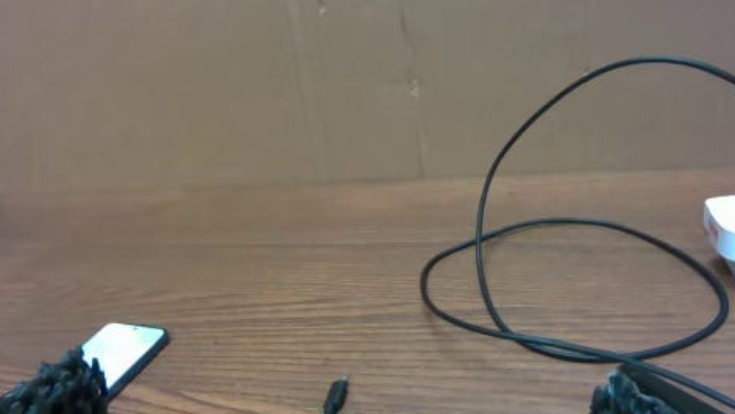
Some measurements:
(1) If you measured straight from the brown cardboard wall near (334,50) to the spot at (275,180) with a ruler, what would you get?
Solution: 20.9 cm
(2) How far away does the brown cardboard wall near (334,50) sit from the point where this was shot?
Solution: 62.1 cm
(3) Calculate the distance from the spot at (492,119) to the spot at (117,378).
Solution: 46.3 cm
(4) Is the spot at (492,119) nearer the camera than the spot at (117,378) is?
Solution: no
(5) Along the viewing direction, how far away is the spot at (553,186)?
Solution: 56.3 cm
